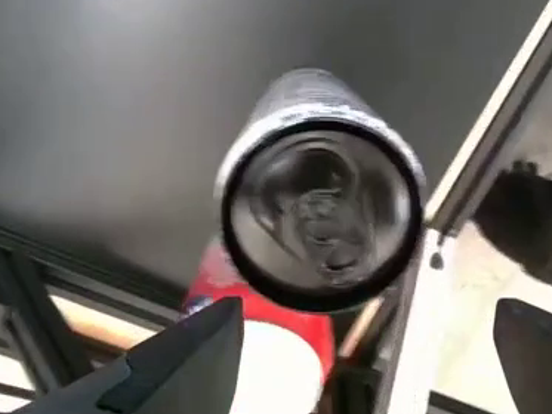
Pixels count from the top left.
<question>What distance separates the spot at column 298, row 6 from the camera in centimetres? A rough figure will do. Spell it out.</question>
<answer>twenty-five centimetres</answer>
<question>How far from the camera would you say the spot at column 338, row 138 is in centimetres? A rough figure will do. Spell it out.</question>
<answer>eleven centimetres</answer>
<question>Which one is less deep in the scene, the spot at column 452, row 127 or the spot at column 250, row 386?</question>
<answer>the spot at column 250, row 386</answer>
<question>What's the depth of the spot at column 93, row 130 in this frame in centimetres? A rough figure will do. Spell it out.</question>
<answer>twenty-seven centimetres</answer>
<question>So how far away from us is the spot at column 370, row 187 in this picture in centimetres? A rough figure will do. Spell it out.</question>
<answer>twelve centimetres</answer>
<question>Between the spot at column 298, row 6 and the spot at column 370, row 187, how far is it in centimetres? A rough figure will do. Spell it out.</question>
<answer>sixteen centimetres</answer>
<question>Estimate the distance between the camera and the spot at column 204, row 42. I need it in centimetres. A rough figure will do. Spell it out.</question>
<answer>twenty-six centimetres</answer>
